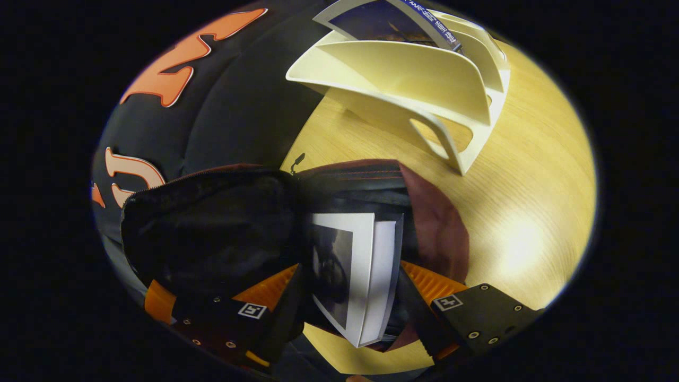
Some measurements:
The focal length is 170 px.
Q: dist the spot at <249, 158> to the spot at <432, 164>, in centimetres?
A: 47.0 cm.
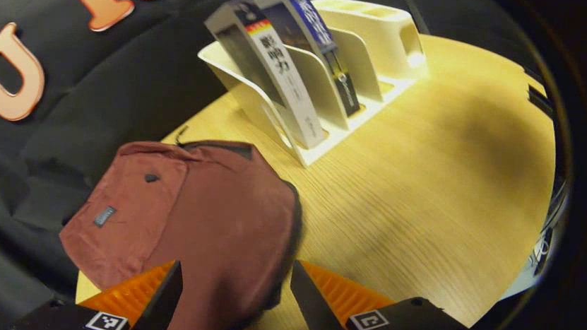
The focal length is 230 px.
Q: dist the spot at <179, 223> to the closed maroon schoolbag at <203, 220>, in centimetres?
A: 4.0 cm.
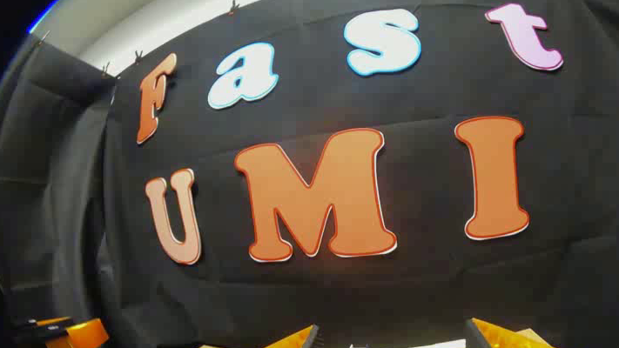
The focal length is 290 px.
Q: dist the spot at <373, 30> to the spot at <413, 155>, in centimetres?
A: 36.7 cm.
